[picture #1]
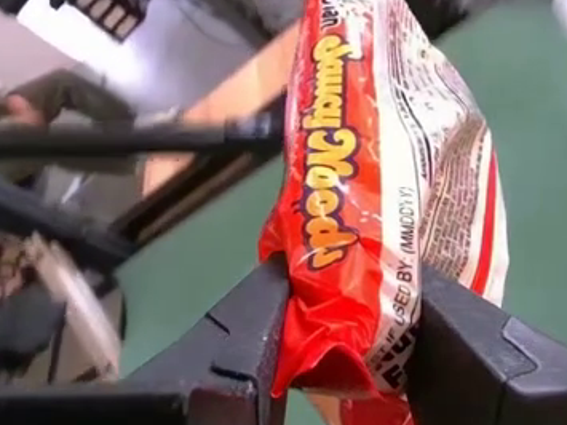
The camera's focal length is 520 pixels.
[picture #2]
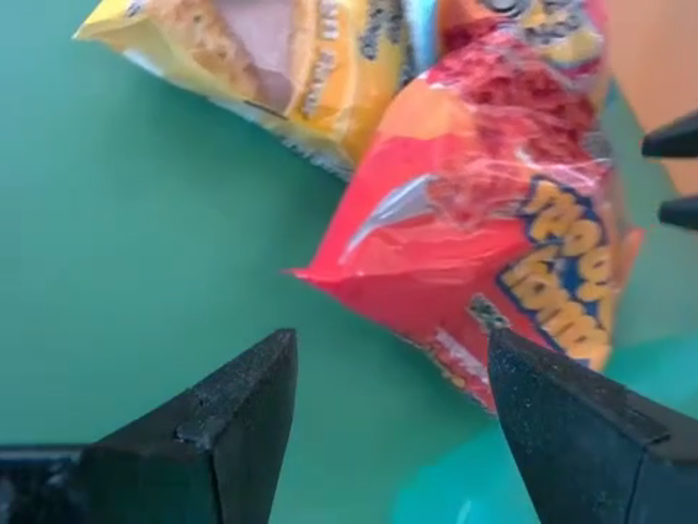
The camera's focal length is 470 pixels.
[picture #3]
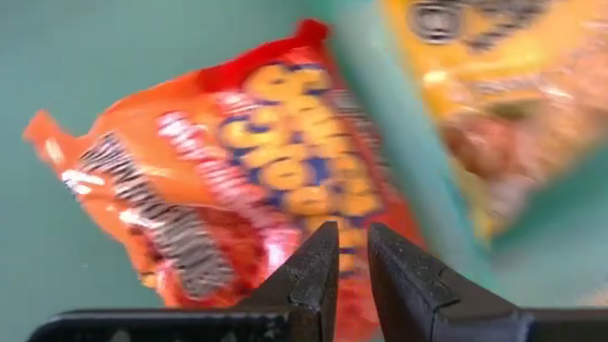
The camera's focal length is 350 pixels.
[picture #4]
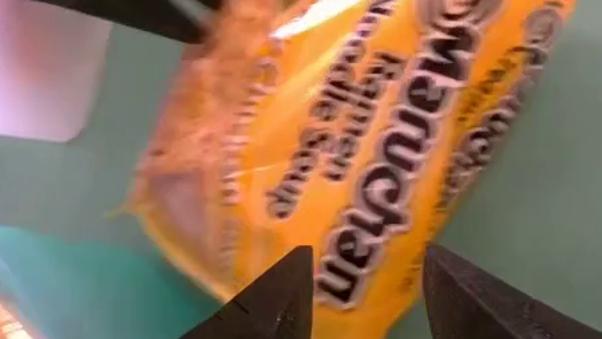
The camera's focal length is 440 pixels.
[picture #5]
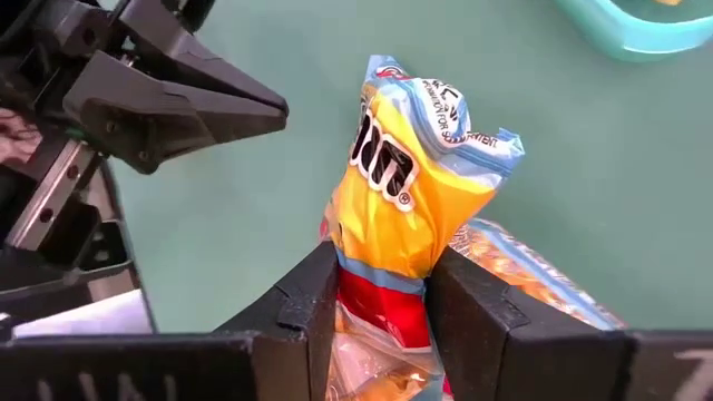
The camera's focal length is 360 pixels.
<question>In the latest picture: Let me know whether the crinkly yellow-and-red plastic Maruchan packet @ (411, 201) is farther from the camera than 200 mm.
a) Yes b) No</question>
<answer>b)</answer>
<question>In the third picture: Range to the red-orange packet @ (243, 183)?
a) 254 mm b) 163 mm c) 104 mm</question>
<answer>c)</answer>
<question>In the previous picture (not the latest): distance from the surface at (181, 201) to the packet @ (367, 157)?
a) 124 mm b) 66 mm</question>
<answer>b)</answer>
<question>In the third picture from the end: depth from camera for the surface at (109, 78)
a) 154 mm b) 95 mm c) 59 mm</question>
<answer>a)</answer>
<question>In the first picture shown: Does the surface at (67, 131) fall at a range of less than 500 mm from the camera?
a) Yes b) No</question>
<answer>a)</answer>
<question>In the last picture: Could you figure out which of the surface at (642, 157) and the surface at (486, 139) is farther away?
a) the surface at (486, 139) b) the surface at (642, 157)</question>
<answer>b)</answer>
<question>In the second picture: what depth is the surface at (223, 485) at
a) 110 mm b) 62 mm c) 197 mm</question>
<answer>b)</answer>
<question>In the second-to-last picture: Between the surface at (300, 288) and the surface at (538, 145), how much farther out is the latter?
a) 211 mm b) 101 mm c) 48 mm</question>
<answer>c)</answer>
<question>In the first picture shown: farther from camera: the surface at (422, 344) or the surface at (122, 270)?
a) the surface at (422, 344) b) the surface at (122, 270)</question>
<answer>b)</answer>
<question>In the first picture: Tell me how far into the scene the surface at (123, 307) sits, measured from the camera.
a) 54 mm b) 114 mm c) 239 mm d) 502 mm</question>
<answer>d)</answer>
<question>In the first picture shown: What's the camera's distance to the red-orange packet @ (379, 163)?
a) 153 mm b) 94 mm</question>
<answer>b)</answer>
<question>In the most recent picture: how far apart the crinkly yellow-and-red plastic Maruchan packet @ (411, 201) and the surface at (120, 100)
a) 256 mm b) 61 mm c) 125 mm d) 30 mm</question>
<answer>c)</answer>
